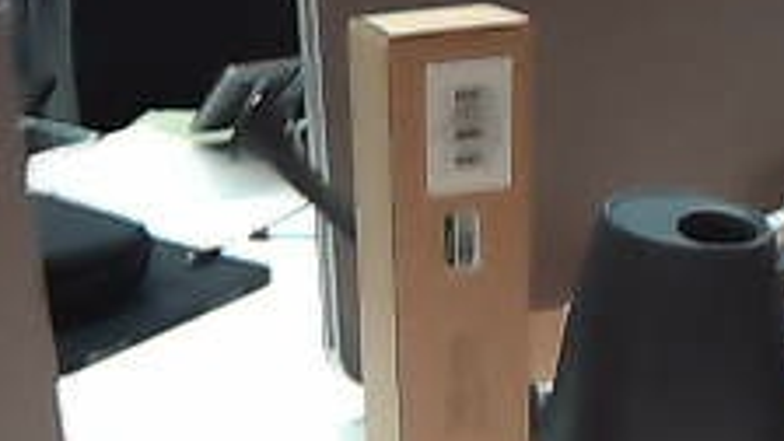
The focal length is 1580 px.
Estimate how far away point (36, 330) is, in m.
0.803
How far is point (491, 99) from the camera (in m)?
0.698
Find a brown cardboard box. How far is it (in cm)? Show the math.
Location: (442, 75)
Opposite edges: (362, 309), (526, 309)
Size in pixels = 526 − 362 = 164 px
Real size ≈ 7.7 cm
Distance = focal length × real size / size in pixels = 1580 × 7.7 / 164 = 74.2 cm
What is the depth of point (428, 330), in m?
0.736
